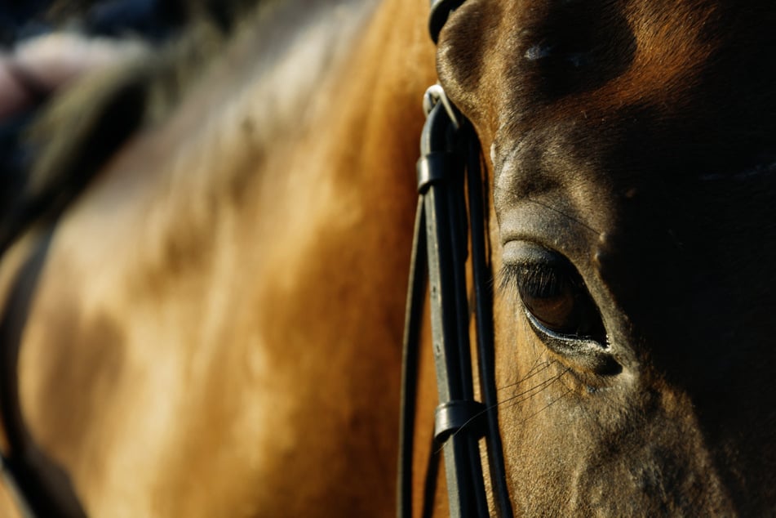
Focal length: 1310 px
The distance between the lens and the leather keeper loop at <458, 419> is 552mm.
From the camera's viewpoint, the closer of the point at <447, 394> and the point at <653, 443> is the point at <653, 443>.
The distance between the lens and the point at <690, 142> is 454mm.
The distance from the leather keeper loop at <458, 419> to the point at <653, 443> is 110mm.
